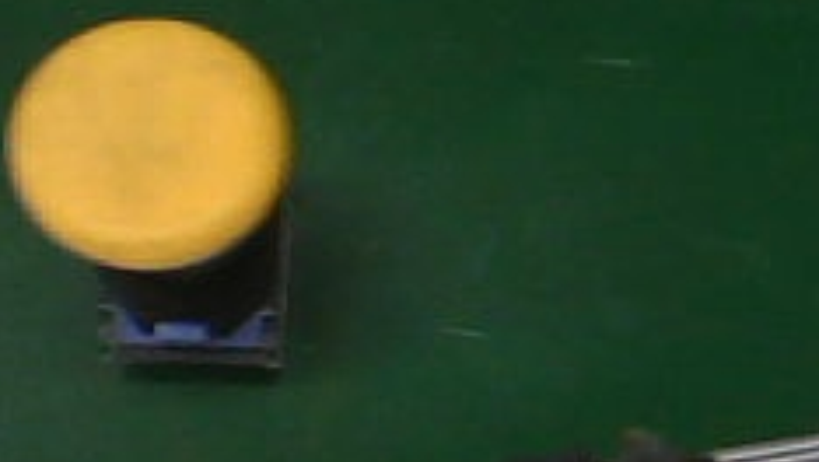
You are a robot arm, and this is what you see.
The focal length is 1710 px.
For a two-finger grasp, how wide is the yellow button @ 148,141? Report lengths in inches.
1.6
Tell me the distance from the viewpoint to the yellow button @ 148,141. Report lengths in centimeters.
25.0
